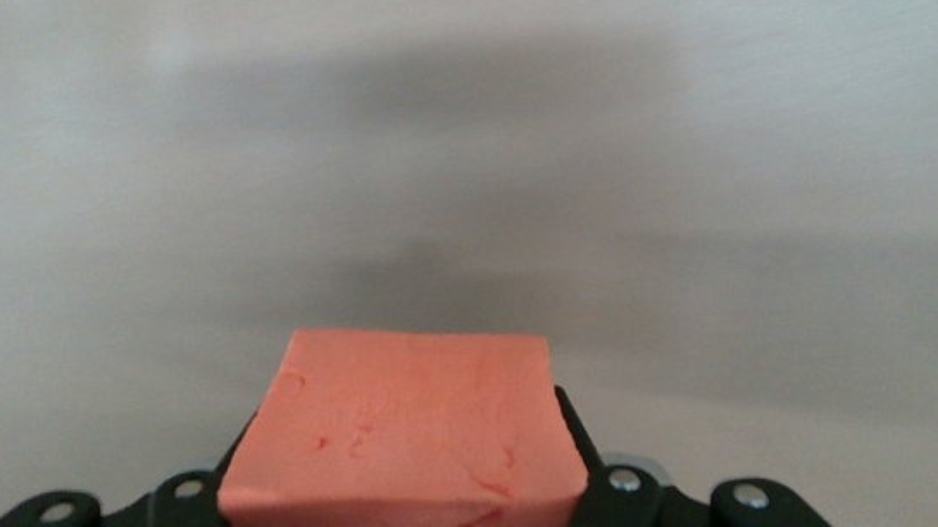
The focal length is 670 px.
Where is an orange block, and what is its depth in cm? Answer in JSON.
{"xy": [399, 457], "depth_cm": 11.1}
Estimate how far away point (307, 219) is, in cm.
27.9
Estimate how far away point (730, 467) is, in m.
0.250
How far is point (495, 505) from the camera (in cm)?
10.1
